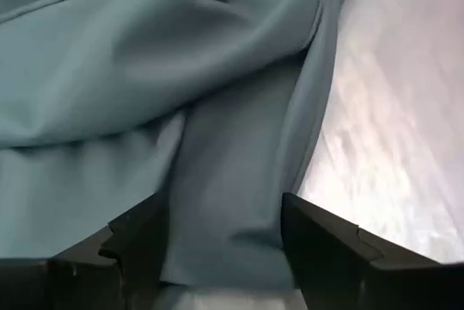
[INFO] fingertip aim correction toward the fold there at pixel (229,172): right by 4mm; up by 6mm
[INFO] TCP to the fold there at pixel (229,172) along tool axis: 17mm
